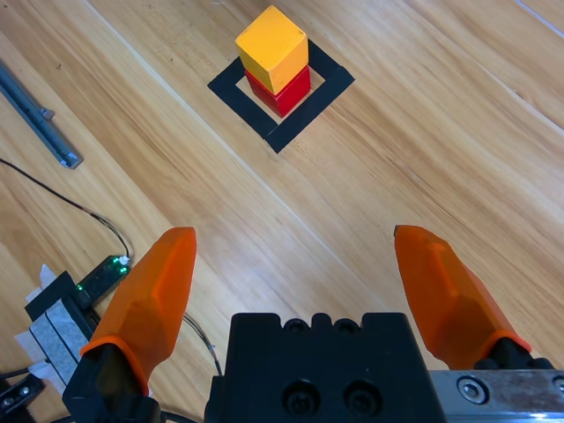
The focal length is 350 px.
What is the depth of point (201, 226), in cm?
32.7
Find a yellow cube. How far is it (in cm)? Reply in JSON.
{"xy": [271, 39], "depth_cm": 25.5}
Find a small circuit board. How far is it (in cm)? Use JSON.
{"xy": [96, 277], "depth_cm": 32.1}
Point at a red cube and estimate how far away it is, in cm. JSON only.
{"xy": [285, 91], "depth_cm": 29.5}
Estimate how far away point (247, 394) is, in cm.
6.5
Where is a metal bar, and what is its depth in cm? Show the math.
Location: (35, 115)
Edges: (27, 123), (44, 108)
Apparent span = sqrt((44 - 27)^2 + (123 - 108)^2) = 23 px
Real span: about 2.2 cm
Distance from the camera = focal length * real span / apparent span = 350 * 2.2 / 23 = 33.5 cm
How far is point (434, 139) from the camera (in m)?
0.31
